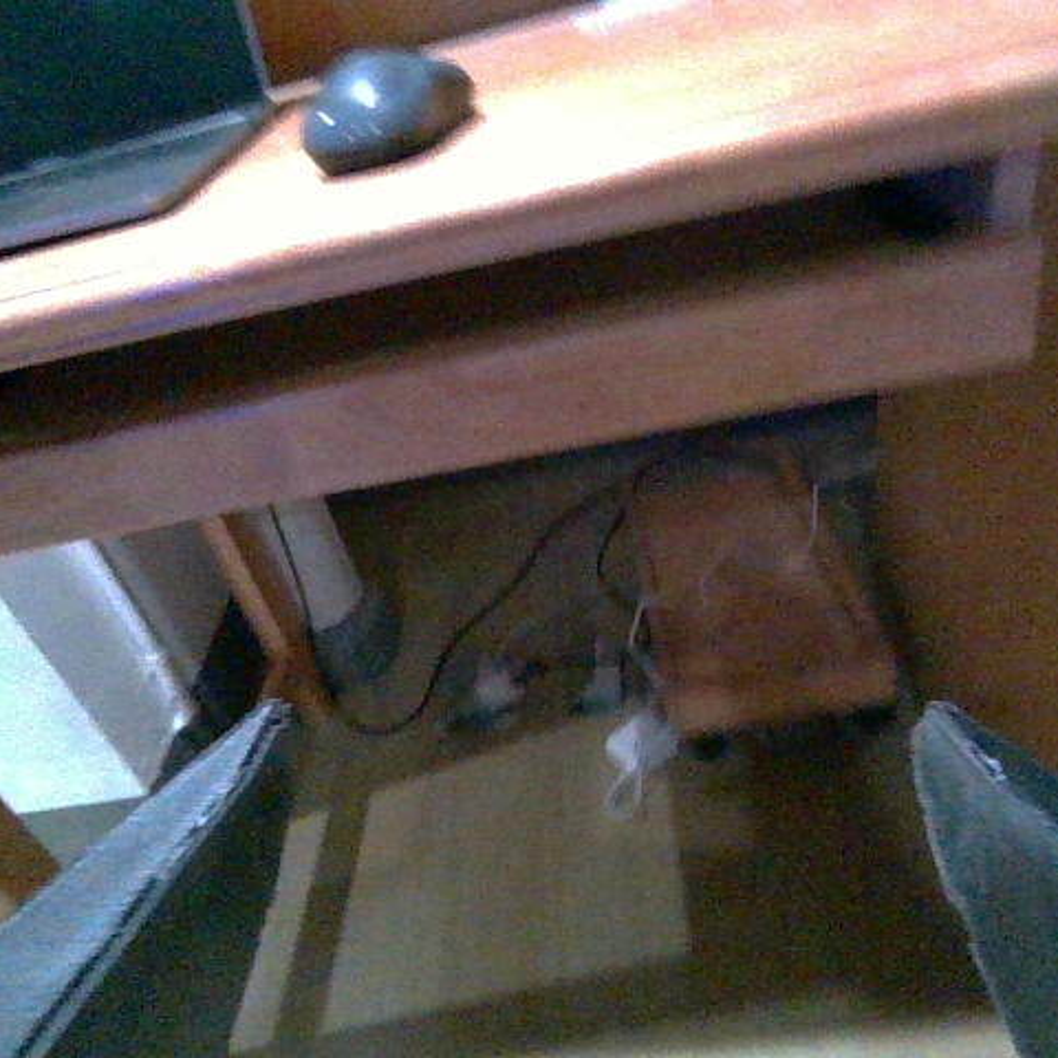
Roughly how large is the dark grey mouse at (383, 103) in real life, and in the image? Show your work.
True size ≈ 7.2 cm
Endpoints: (306, 125), (469, 79)
Apparent size = √((469 - 306)² + (125 - 79)²) = 169 px
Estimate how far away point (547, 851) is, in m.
0.957
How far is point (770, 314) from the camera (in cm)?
31.5
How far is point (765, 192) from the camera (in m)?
0.291
